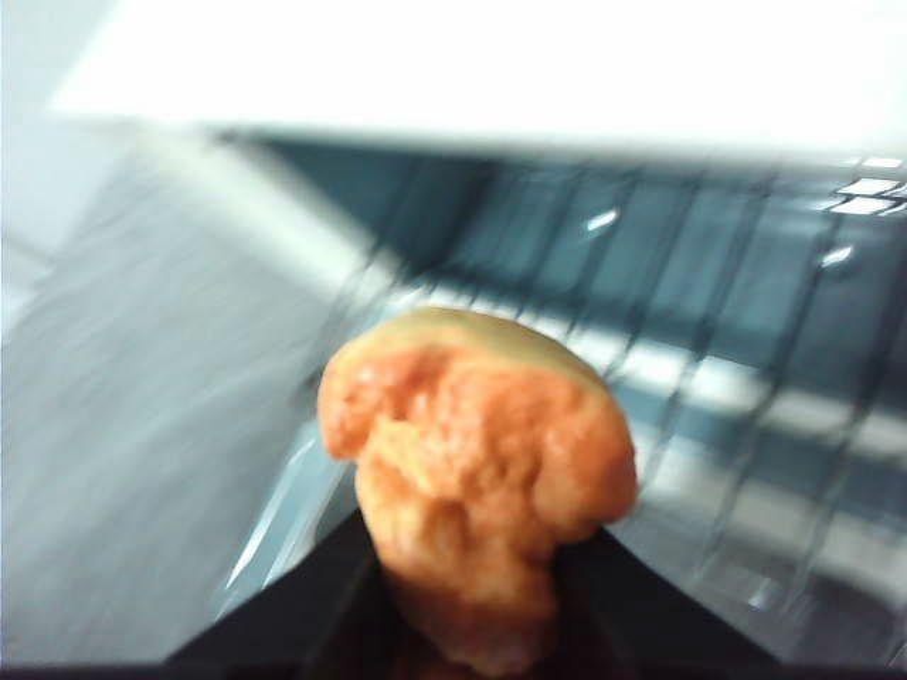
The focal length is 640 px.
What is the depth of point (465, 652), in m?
0.087
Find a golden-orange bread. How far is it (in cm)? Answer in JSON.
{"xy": [486, 435], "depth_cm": 8.4}
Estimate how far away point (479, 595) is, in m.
0.083
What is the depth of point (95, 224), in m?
0.665
